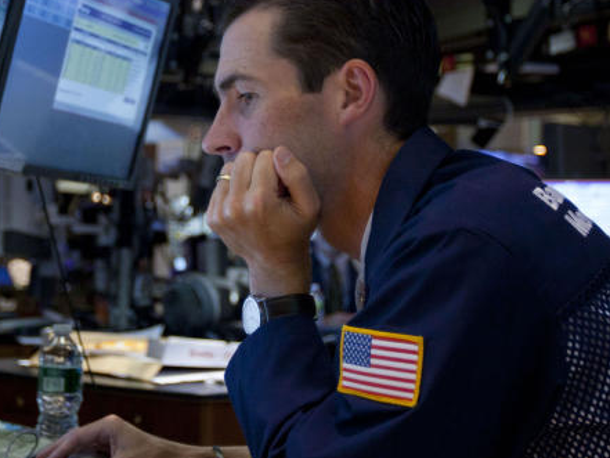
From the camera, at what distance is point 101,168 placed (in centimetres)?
196

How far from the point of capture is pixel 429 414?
2.84ft

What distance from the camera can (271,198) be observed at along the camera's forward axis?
3.78ft

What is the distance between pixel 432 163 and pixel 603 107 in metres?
5.27

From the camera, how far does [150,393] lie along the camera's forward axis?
77.4 inches

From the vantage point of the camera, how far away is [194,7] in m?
5.12

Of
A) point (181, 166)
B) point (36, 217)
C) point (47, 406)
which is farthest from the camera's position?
point (181, 166)

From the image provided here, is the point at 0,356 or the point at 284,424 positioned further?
the point at 0,356

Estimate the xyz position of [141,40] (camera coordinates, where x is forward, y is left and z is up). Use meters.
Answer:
(1.97, 0.34, 0.40)

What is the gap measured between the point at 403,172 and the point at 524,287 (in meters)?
0.26

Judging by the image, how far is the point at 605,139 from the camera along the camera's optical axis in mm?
5874

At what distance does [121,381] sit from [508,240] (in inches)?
50.3

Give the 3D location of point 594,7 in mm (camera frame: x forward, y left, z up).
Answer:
(5139, -1518, 1172)

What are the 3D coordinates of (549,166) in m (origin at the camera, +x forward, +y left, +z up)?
(5.20, -1.29, 0.34)

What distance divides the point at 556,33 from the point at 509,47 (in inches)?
21.7

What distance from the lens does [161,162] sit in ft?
16.9

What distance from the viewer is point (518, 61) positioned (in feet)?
17.1

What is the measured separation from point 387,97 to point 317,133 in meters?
0.10

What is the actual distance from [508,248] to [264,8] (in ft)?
1.73

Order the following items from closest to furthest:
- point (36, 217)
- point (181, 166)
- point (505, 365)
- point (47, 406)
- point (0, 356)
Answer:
point (505, 365) < point (47, 406) < point (0, 356) < point (36, 217) < point (181, 166)

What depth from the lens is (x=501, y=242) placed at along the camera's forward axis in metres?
0.93

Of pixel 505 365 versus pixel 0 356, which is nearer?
pixel 505 365
